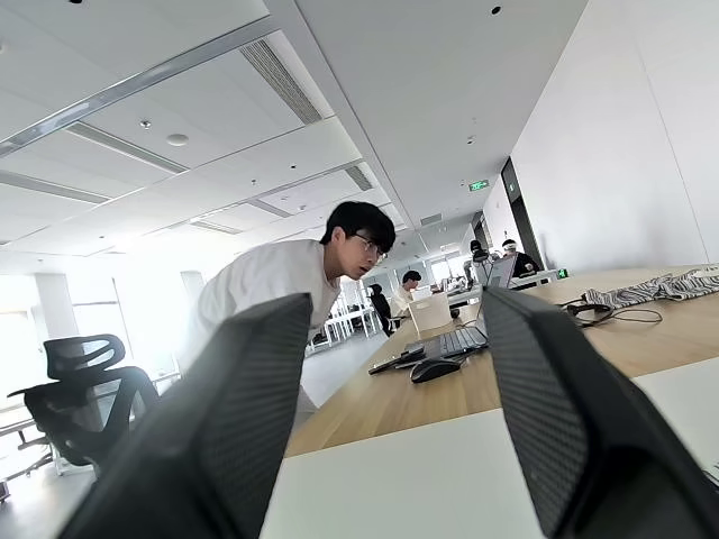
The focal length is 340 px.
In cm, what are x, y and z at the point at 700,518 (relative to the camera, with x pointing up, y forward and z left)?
(-3.0, 4.3, -4.3)

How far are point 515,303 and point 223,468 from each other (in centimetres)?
6.7

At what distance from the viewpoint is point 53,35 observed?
1.33 metres

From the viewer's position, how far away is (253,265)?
1.04 m

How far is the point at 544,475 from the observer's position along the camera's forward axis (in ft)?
0.23

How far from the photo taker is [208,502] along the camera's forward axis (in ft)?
0.18

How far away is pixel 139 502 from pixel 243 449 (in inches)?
0.74

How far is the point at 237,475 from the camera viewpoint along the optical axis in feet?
0.21

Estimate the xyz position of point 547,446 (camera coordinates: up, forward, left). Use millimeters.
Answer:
(-31, 67, -34)

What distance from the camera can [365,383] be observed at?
83.4cm

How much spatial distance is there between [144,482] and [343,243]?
3.293 feet

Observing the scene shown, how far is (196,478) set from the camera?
0.05 meters

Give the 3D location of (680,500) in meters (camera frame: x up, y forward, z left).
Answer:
(-0.028, 0.043, -0.040)

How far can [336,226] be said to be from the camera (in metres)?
1.05

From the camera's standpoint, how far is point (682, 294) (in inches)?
31.62

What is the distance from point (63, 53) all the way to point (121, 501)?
2146 millimetres

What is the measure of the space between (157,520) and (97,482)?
0.40 inches
